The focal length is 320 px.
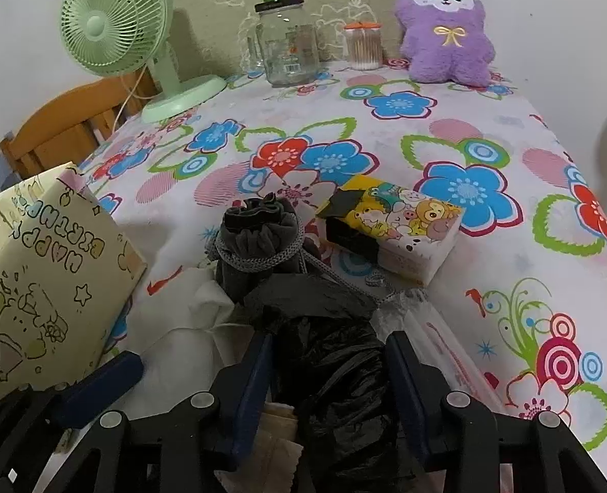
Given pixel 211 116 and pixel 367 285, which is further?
pixel 211 116

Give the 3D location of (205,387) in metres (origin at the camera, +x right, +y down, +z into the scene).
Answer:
(-0.037, 0.052, 0.105)

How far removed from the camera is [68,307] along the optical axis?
0.143 metres

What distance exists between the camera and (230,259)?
135 mm

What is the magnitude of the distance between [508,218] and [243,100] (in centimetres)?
39.5

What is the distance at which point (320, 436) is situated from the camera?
93mm

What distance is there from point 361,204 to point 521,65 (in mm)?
526

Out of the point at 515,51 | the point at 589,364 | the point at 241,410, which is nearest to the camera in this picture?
the point at 241,410

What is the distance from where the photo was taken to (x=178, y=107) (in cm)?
46.8

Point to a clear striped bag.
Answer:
(454, 371)

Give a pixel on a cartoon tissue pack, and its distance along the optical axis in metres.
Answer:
[398,228], 0.156 metres

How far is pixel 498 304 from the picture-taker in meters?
0.140

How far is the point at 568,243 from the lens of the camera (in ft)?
0.500

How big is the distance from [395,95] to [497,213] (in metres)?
0.230

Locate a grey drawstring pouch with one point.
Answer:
(258, 238)

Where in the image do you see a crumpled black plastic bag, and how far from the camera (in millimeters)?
[342, 401], 101 millimeters

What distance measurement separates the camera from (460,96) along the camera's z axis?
32.4 cm

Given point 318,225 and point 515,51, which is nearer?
point 318,225

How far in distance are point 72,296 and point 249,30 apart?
56.5cm

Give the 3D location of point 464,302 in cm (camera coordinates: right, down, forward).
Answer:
(8.3, 2.9, 14.6)

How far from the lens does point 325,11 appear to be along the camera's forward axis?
1.454ft
